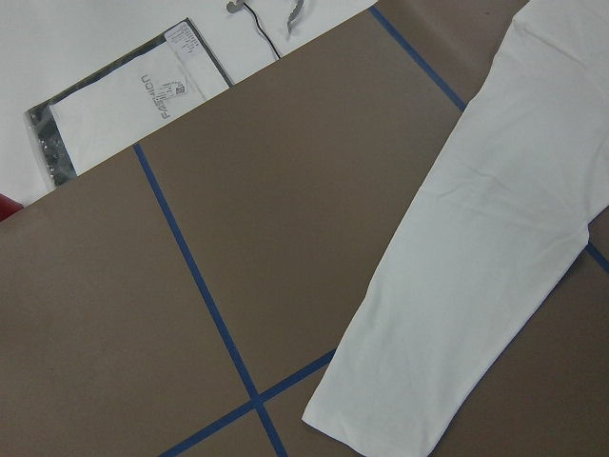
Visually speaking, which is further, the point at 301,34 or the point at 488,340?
the point at 301,34

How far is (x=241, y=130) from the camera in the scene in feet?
2.024

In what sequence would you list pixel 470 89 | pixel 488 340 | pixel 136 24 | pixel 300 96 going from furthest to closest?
pixel 136 24, pixel 300 96, pixel 470 89, pixel 488 340

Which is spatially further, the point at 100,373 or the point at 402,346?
the point at 100,373

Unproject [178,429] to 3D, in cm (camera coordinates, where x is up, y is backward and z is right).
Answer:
(-22.1, -49.2, -14.1)

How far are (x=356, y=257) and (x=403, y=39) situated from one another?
327mm

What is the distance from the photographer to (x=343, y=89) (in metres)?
0.615

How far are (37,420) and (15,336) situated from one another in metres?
0.112

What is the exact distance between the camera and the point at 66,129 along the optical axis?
2.626ft

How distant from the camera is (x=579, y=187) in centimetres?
51.0

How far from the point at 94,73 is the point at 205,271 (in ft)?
1.732

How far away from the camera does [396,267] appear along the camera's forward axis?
0.514 meters

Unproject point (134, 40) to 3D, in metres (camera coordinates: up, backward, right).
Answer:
(0.367, -0.852, -0.328)

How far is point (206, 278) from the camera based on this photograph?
54.9cm

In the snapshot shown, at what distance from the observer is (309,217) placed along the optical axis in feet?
1.820

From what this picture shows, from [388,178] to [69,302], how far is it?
1.433 feet

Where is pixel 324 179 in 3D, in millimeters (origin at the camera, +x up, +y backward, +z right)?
(67, -570, 26)

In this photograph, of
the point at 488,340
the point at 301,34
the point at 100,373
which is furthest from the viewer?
the point at 301,34

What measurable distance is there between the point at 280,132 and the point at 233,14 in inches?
14.55

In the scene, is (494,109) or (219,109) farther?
(219,109)

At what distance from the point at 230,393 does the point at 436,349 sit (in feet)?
0.761

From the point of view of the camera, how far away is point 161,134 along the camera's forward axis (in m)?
0.638

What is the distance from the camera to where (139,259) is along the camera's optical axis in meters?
0.574
